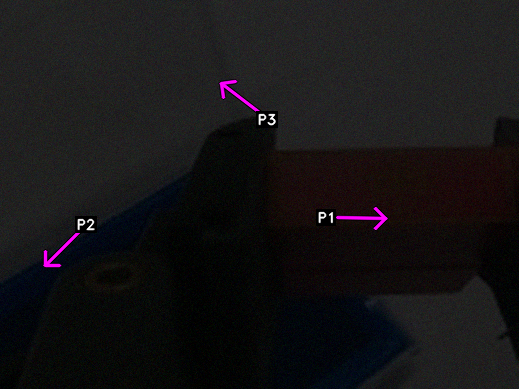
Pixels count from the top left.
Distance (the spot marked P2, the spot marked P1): 13 centimetres
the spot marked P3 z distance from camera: 25 centimetres
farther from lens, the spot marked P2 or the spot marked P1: the spot marked P2
